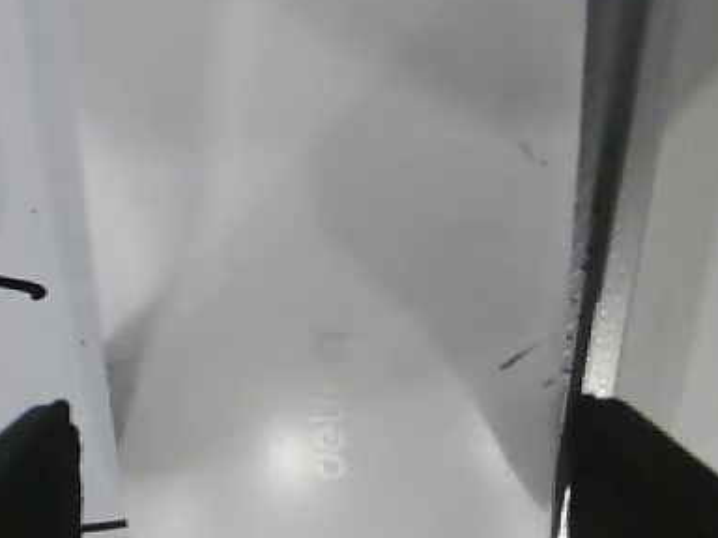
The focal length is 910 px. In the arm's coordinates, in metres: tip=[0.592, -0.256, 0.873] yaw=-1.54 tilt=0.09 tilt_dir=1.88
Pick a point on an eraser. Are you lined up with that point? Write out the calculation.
Eraser: at (333, 268)
Spot straight below the gripper: (320, 449)
Error right in the image ≈ 0.002 m
Error up in the image ≈ 0.027 m
Image right, in the arm's axes = (cos(yaw), sin(yaw)) = (cos(-1.54), sin(-1.54)) = (0.031, -1.000)
Image up, in the arm's axes = (-sin(yaw), cos(yaw)) = (1.000, 0.031)
Move = error right × image right + error up × image up = 0.002 × (0.031, -1.000) + 0.027 × (1.000, 0.031) = (0.027, -0.001) m
Goal = tip + move = (0.592, -0.256) + (0.027, -0.001) = (0.619, -0.257) m
Length of the move = √(0.027² + (-0.001)²) = 0.027 m
Lined up (within 0.02 m)? 0.027 ≥ 0.02, so no
